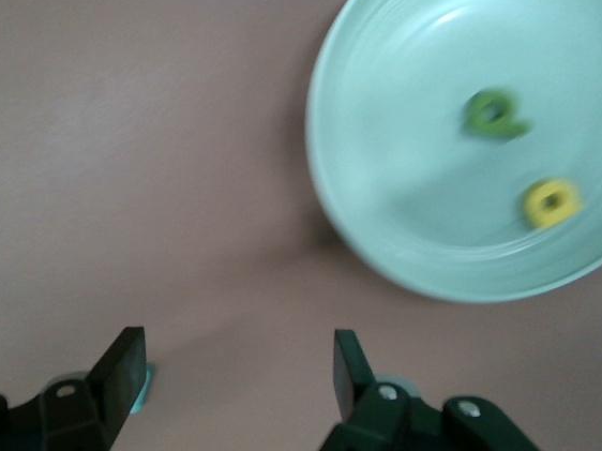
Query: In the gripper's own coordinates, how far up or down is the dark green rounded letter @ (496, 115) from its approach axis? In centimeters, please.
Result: The gripper should go 9.6 cm up.
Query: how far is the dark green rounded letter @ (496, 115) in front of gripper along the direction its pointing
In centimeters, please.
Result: That'd be 7.4 cm.
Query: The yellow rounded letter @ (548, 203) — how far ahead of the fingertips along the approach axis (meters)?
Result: About 0.079 m along the axis.
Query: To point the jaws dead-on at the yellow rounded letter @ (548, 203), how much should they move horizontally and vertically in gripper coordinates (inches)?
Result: Go 6.8 in right and 1.8 in up.
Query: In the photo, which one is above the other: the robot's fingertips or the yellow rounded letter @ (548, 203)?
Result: In the photo, the yellow rounded letter @ (548, 203) is above the robot's fingertips.
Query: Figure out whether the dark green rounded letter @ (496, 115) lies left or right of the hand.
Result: Right, no doubt.
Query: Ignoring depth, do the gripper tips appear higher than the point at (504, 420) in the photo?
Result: Yes.
